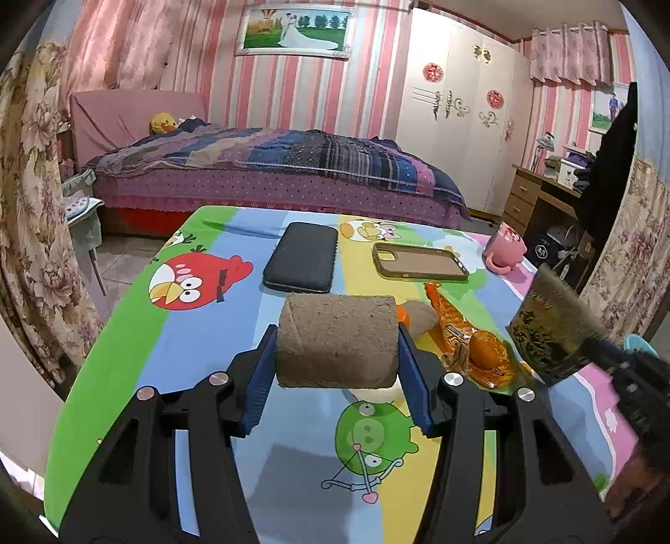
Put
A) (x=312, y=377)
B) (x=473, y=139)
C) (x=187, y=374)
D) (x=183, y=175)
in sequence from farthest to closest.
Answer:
(x=473, y=139) → (x=183, y=175) → (x=187, y=374) → (x=312, y=377)

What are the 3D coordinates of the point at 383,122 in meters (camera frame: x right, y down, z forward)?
(0.565, -1.677, 2.665)

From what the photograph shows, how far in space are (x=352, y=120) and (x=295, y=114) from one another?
65.7 cm

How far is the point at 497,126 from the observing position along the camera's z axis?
81.65 inches

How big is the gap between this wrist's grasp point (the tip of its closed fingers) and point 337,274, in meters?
0.203

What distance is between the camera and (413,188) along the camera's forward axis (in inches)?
42.16

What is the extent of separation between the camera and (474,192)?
2467mm

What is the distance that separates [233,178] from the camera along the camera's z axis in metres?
1.035

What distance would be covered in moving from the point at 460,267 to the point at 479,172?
2587 millimetres

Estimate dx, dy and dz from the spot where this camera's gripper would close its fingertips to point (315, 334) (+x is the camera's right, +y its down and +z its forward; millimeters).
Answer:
(-9, -5, -19)

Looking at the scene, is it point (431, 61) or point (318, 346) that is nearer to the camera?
point (318, 346)

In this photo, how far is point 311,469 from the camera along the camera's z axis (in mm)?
132

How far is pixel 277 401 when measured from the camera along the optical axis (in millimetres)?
175

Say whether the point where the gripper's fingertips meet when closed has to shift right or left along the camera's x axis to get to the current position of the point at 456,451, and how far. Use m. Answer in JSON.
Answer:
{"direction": "right", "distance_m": 0.029}

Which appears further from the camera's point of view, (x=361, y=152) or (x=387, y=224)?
(x=361, y=152)

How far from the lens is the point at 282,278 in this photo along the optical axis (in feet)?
0.943

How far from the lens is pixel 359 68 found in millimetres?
2316

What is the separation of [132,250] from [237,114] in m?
2.231

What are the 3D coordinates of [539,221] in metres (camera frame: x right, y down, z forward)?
(1.719, -0.376, 1.658)

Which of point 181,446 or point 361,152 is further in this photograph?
point 361,152

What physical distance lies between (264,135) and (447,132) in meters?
1.759

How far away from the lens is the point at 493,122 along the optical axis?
2.059m

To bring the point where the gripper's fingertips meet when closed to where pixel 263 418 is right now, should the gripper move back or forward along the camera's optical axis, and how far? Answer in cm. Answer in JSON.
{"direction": "forward", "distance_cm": 2.9}

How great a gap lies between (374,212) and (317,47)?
2506 mm

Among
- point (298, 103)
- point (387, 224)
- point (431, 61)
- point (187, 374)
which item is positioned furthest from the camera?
point (298, 103)

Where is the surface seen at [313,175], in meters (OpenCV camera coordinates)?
(-0.092, -0.381, 1.038)

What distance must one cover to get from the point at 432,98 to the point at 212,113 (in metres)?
2.506
